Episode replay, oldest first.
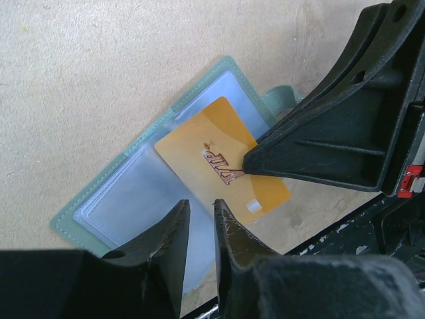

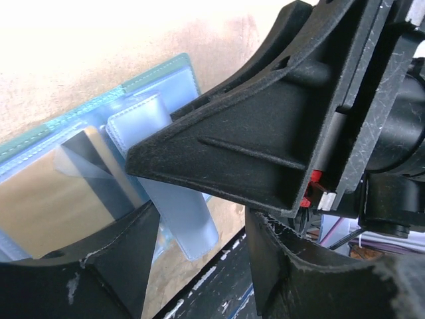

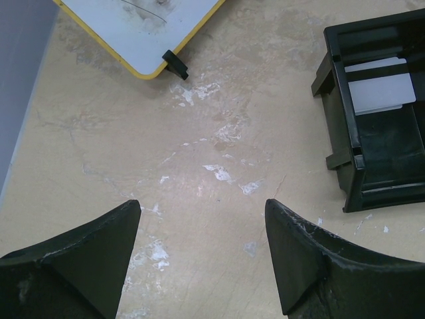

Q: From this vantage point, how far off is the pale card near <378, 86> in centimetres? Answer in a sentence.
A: The pale card near <378, 86> is at a depth of 29.7 cm.
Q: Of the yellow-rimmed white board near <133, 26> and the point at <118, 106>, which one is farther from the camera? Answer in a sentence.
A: Between the yellow-rimmed white board near <133, 26> and the point at <118, 106>, the one that lies farther from the camera is the point at <118, 106>.
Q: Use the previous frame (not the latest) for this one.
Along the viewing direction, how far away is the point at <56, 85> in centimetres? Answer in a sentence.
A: In camera coordinates, the point at <56, 85> has a depth of 11.7 cm.
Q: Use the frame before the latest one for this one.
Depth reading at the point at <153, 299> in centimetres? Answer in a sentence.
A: The distance between the camera and the point at <153, 299> comes out to 17.2 cm.
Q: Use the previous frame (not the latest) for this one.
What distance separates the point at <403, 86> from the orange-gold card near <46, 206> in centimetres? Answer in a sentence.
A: The distance of the point at <403, 86> from the orange-gold card near <46, 206> is about 17.6 cm.
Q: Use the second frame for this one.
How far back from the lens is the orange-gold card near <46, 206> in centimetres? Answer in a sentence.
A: Along the camera's viewing axis, the orange-gold card near <46, 206> is 11.7 cm out.
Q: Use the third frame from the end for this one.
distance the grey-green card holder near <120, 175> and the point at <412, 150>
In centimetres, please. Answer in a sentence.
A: The 3D distance between the grey-green card holder near <120, 175> and the point at <412, 150> comes to 16.5 cm.
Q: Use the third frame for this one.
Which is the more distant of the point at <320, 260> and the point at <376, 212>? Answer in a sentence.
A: Of the pair the point at <320, 260> and the point at <376, 212>, the one farther out is the point at <376, 212>.
